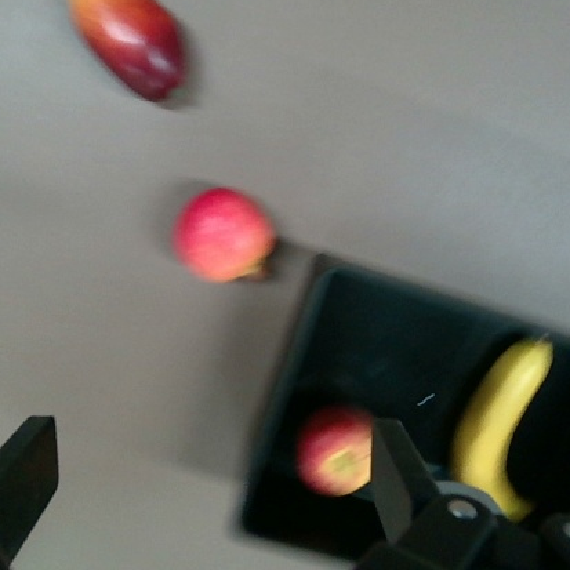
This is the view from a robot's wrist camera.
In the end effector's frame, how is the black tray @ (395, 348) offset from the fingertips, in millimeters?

151 mm to the right; 67 mm down; 340 mm forward

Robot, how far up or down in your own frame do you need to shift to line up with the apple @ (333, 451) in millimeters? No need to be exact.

142 mm down

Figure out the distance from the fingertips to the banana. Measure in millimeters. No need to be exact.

about 400 mm

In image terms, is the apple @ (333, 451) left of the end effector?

nope

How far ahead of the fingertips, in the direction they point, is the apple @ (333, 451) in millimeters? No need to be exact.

about 285 mm

